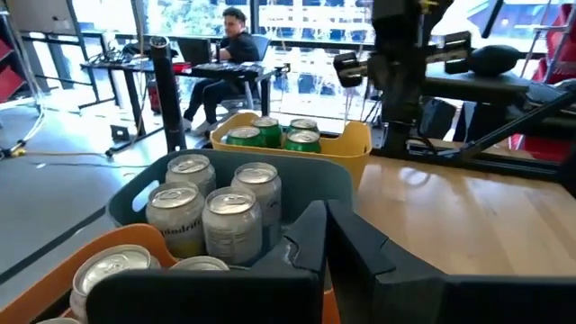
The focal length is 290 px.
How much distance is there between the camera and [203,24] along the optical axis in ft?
11.366

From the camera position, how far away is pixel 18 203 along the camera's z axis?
2.054 m

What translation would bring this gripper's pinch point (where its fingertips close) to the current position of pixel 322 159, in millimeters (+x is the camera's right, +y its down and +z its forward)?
(37, -27, 322)

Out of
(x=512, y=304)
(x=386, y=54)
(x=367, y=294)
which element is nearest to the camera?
(x=512, y=304)

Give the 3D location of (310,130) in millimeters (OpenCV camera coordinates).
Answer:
(35, -62, 532)

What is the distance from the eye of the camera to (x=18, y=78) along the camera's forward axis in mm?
3635

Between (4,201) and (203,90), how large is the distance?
1916 millimetres

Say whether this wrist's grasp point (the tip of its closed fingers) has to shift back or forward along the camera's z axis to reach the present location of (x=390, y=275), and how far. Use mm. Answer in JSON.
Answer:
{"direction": "back", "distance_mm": 53}

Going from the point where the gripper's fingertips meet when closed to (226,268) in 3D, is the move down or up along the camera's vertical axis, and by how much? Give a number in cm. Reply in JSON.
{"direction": "down", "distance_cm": 6.7}

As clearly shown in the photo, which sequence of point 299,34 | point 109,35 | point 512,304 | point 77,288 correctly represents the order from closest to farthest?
point 512,304, point 77,288, point 299,34, point 109,35

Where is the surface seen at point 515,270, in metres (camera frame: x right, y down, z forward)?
(0.316, 0.148, 0.405)

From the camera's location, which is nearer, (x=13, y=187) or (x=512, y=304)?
(x=512, y=304)

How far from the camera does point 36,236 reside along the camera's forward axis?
69.15 inches

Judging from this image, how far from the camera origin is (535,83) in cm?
105.3

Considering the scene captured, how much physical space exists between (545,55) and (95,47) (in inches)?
188.54

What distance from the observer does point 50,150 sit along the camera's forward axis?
9.384 ft

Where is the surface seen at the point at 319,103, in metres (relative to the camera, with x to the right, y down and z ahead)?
(0.355, -0.749, 3.530)

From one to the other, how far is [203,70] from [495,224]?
2.180 m

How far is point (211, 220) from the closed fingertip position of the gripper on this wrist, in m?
0.220

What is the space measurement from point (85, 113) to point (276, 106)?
2.575 m

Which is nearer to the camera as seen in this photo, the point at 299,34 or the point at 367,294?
the point at 367,294

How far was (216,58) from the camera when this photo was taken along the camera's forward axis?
2.639 metres

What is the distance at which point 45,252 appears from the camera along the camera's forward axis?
5.366ft

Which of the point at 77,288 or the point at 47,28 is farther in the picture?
the point at 47,28

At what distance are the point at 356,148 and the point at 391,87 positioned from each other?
0.207 metres

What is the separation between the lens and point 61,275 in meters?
0.238

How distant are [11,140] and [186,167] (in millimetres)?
3831
